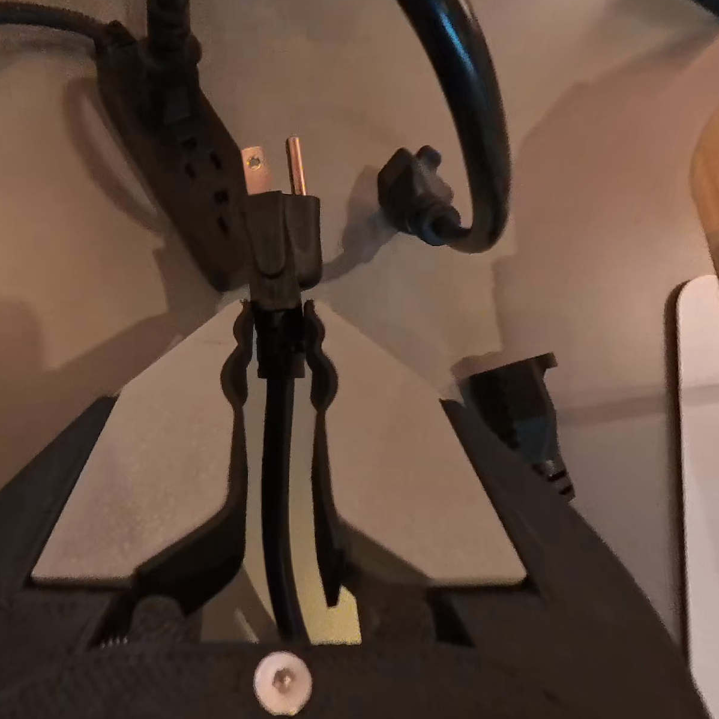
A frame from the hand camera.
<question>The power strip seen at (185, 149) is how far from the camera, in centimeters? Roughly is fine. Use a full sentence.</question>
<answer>The range from the camera to the power strip seen at (185, 149) is 21 centimeters.</answer>
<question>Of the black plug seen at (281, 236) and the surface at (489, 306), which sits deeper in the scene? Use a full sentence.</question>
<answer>Of the black plug seen at (281, 236) and the surface at (489, 306), the camera is farther from the surface at (489, 306).</answer>
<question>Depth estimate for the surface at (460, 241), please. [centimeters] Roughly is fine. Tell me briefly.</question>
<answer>The depth of the surface at (460, 241) is 17 centimeters.</answer>
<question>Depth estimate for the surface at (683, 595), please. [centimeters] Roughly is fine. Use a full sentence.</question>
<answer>By my estimate, the surface at (683, 595) is 25 centimeters from the camera.</answer>
